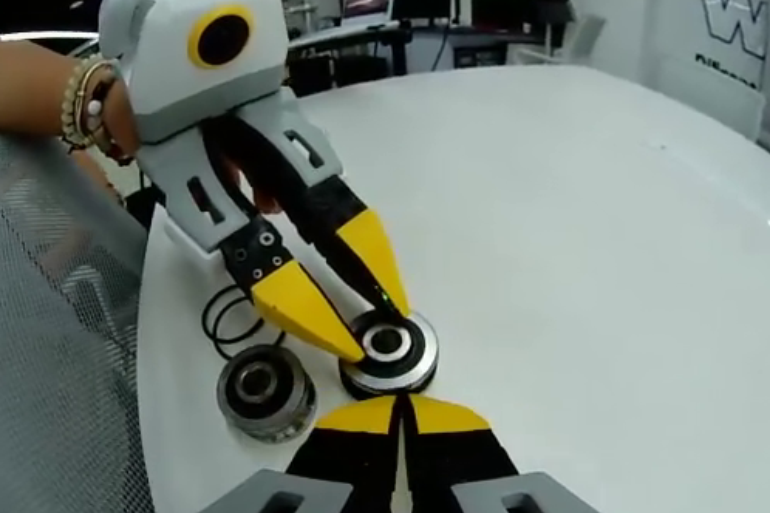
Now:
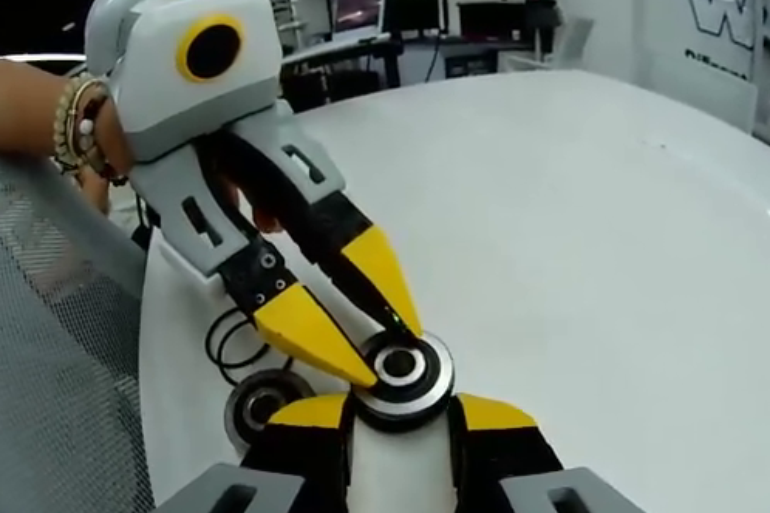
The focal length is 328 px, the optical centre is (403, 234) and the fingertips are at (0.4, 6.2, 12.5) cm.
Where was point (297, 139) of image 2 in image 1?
[299, 125]
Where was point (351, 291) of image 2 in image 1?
[344, 270]
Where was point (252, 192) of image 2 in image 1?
[253, 174]
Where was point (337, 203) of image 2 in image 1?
[334, 187]
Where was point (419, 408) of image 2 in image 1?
[403, 384]
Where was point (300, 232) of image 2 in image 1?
[298, 213]
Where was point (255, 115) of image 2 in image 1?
[260, 100]
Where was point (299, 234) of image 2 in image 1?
[296, 215]
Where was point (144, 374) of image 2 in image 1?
[142, 348]
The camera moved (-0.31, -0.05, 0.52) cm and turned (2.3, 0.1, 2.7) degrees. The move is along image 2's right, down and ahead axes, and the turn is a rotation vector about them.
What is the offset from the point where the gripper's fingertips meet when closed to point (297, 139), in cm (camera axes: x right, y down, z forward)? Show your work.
In image 1: (299, 125)
Lens distortion: small
Without the rotation = (299, 125) rotated by (-2.3, -0.1, -2.7) degrees = (295, 144)
Parallax in y = 144 - 139 = 5 px, too small to triangulate
Depth ≈ 14.2 cm
Right of the camera ≈ -4.9 cm
Down from the camera ≈ -4.4 cm
Offset = (right, down, depth) - fingertips = (-4.9, -4.4, 14.2) - (0.4, 6.2, 12.5) = (-5.3, -10.6, 1.7) cm
Between the fingers? no
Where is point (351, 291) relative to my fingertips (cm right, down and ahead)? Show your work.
In image 1: (344, 270)
Lens distortion: small
Without the rotation = (344, 270) rotated by (-2.3, -0.1, -2.7) degrees = (345, 286)
Parallax in x = 345 - 351 = -6 px, too small to triangulate
Depth ≈ 13.8 cm
Right of the camera = (x - centre x) × depth / focal length = (351 - 403) × 13.8 / 328 = -2.2 cm
Down from the camera = (y - centre y) × depth / focal length = (291 - 234) × 13.8 / 328 = 2.4 cm
Offset = (right, down, depth) - fingertips = (-2.2, 2.4, 13.8) - (0.4, 6.2, 12.5) = (-2.6, -3.8, 1.3) cm
Between the fingers? no
